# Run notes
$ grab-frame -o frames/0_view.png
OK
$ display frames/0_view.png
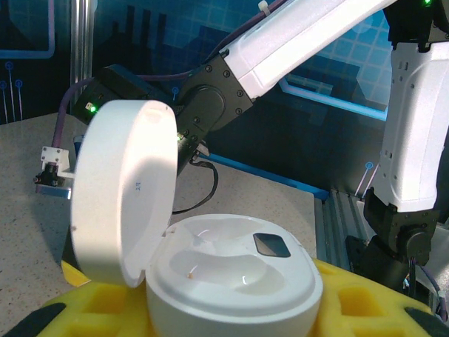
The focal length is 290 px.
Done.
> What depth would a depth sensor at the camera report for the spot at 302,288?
Around 2.2 in.
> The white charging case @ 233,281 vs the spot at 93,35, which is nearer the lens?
The white charging case @ 233,281.
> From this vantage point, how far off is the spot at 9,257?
Around 13.1 in.
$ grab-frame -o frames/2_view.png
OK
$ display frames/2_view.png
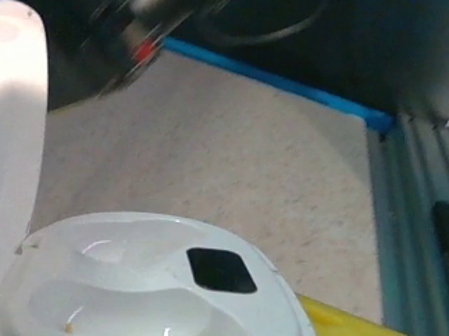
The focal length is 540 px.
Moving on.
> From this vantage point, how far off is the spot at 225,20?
Around 27.9 in.
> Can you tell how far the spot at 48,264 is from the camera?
Around 2.7 in.
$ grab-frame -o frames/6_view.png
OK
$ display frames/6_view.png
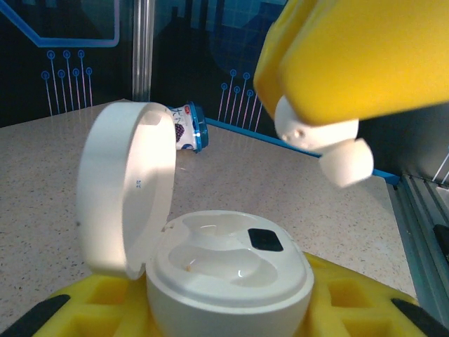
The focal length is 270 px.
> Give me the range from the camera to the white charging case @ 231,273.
Around 2.2 in.
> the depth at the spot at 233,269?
Around 2.3 in.
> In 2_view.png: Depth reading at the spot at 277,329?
Around 2.5 in.
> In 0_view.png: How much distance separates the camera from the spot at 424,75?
Around 11.3 in.
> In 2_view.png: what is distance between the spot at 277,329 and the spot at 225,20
Around 26.7 in.
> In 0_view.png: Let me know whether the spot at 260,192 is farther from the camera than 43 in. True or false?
False.
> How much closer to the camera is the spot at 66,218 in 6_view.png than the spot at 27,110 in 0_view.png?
14.2 in.
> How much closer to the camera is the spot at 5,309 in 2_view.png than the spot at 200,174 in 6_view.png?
16.2 in.
